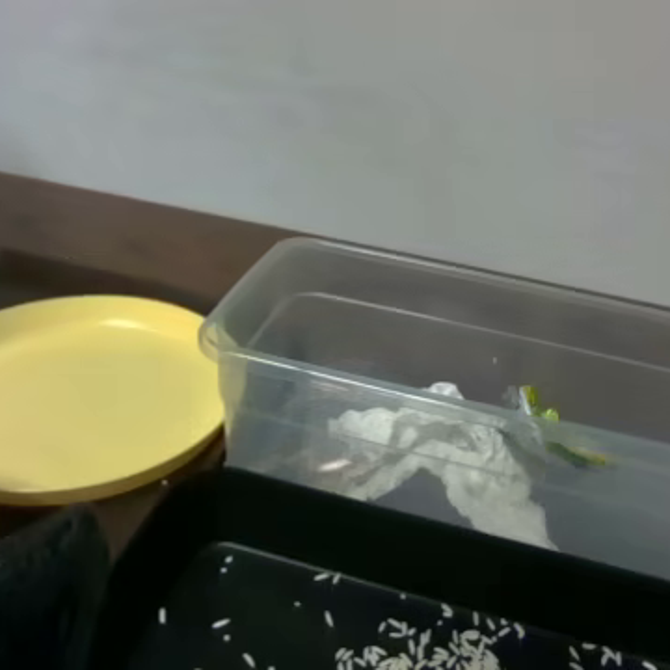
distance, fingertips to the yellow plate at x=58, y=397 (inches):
13
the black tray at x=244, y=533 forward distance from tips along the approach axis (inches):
6
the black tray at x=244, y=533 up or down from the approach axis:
down
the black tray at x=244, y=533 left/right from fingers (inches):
left 3
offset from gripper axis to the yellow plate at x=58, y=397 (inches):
left 8, then down 4
